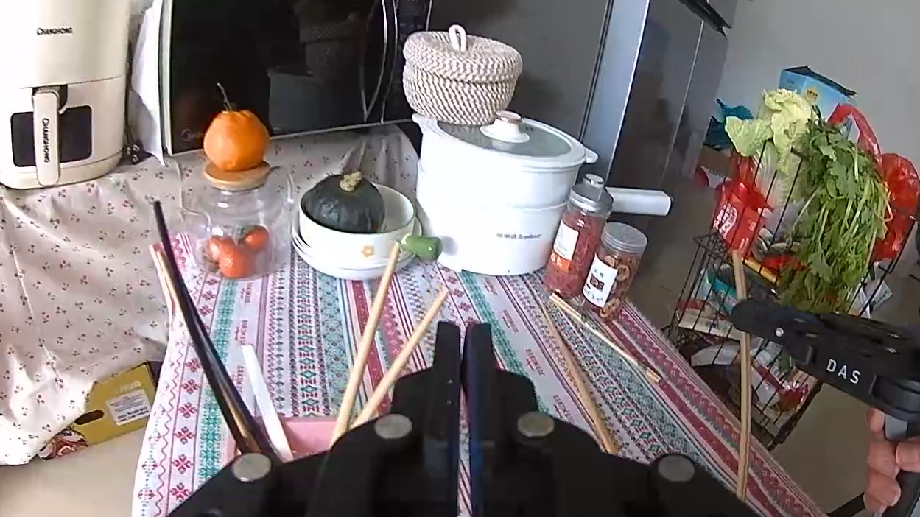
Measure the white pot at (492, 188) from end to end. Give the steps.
True size ≈ 21.9 cm
Edges: (505, 112), (508, 274)
Size in the image = √((508 − 505)² + (274 − 112)²) = 162 px
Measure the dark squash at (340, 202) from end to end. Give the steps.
True size ≈ 10.4 cm
Edges: (301, 202), (384, 202)
Size in the image = 384 − 301 = 83 px
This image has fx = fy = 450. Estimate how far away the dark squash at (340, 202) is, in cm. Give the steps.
Depth = focal length × true size / size in the image = 450 × 10.4 / 83 = 56.4 cm
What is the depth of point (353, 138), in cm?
78.6
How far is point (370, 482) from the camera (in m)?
0.064
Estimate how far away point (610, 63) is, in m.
0.724
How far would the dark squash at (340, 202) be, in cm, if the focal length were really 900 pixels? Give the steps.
Depth = focal length × true size / size in the image = 900 × 10.4 / 83 = 112.8 cm
